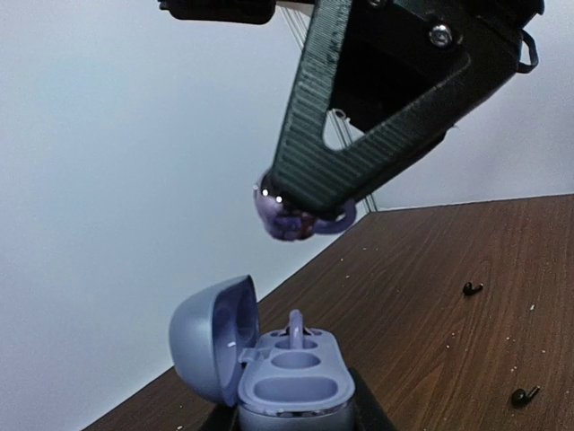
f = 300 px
Depth estimate for point (152,85), please. 55.2cm
Along the viewing direction, how far away is point (284,175)? 6.8cm
Is the distance from the camera to point (475,246) greater than the distance to point (195,185)? Return a boolean. false
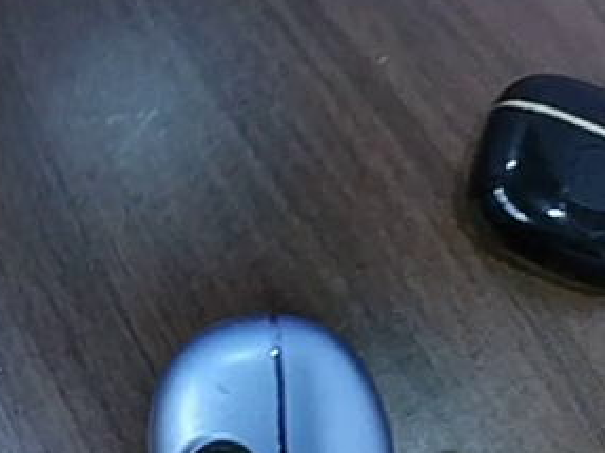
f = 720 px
Depth estimate for point (121,237), please. 16.8cm
Along the viewing direction, how far away is point (382,300)? 16.2cm
Is the distance from the camera to point (502,435) greater than the distance to point (76,30)? Return a boolean. false
